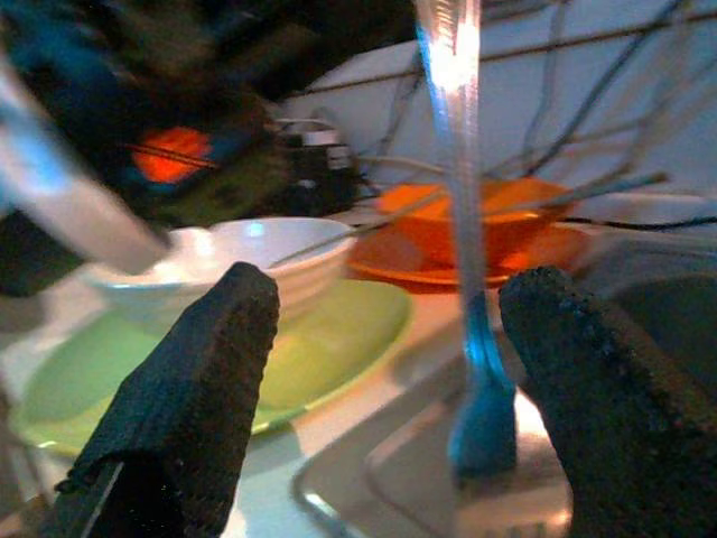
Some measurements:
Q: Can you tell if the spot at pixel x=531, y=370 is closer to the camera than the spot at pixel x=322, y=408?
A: yes
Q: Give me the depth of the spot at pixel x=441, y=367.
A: 25.0 centimeters
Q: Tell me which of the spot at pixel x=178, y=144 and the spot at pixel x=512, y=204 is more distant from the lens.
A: the spot at pixel x=512, y=204
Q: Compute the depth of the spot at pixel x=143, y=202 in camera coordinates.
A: 9.2 centimeters
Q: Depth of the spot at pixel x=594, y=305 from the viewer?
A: 7.6 centimeters
